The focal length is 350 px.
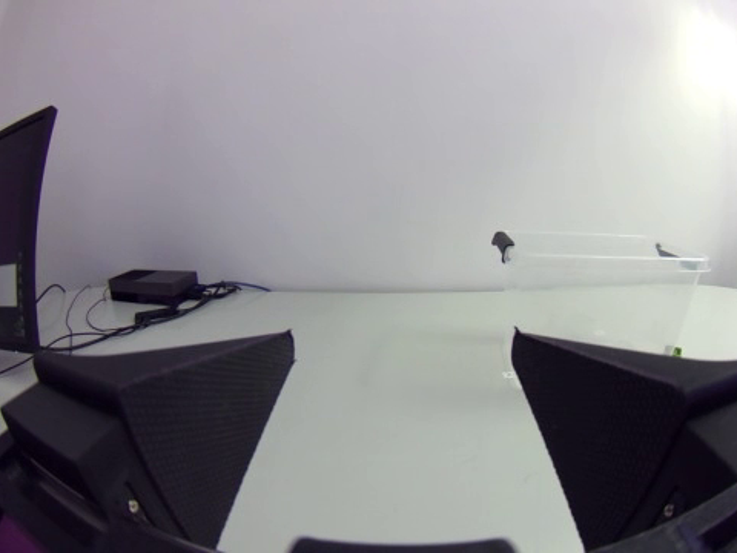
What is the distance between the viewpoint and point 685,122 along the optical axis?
606mm

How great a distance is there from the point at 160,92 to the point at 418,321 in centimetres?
89.1

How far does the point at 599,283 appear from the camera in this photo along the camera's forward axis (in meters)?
0.320

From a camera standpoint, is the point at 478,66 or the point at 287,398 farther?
the point at 478,66

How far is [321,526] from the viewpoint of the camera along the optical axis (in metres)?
0.226

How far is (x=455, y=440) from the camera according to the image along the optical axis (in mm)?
321

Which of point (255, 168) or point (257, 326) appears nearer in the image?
point (257, 326)

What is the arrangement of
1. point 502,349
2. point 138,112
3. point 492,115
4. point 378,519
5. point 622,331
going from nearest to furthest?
point 378,519, point 622,331, point 502,349, point 492,115, point 138,112

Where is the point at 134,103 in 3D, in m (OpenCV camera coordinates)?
(-0.695, -0.475, 0.748)

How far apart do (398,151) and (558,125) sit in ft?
1.278

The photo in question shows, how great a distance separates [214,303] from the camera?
0.746m

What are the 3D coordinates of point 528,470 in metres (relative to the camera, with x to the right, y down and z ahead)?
(0.142, 0.184, 0.262)

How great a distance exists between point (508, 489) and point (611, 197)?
0.770 m

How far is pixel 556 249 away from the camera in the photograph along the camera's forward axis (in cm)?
47.6

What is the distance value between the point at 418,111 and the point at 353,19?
11.11 inches

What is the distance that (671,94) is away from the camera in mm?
591

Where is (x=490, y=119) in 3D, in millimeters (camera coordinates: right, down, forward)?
(270, -352, 689)

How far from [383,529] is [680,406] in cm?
26.2

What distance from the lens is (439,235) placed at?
77.5 centimetres

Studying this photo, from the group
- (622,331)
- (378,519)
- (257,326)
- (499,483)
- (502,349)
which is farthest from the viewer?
(257,326)

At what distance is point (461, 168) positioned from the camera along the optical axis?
72.8cm

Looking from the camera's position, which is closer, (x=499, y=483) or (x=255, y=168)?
(x=499, y=483)

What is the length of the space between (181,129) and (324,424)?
802 millimetres
